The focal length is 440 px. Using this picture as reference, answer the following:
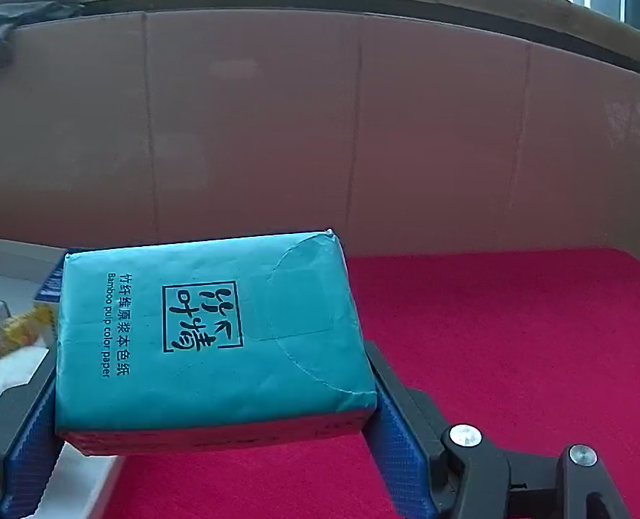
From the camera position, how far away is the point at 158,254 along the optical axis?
0.352 feet

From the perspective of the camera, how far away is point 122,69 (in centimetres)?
35.0

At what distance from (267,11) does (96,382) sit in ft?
1.188

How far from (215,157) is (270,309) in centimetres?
33.7

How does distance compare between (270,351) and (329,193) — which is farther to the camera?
(329,193)

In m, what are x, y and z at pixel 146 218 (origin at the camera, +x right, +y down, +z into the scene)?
(-0.177, -0.042, 0.428)

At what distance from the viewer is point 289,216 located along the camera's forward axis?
17.85 inches

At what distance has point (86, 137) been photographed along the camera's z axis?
1.229 ft

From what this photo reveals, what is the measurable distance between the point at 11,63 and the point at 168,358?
1.322 feet

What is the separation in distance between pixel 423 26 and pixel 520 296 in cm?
28.7

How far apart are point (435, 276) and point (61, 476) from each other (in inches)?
15.34

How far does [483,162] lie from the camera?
45.9 cm

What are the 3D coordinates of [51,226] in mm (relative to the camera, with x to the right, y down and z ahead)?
(-286, -33, 413)

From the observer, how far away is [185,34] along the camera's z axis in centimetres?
34.7

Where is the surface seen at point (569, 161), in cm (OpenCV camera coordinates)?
(31.7, -11.0, 47.9)

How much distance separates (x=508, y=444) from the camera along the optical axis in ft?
0.924

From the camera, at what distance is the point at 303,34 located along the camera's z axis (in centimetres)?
36.6

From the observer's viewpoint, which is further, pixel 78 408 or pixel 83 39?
pixel 83 39

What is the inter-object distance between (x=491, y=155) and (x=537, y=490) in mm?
440

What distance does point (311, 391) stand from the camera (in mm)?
95

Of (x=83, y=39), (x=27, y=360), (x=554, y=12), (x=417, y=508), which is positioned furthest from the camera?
(x=554, y=12)

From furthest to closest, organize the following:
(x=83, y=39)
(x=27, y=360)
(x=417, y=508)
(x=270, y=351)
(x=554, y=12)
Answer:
(x=554, y=12)
(x=83, y=39)
(x=27, y=360)
(x=270, y=351)
(x=417, y=508)

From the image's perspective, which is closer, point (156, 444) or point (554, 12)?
point (156, 444)
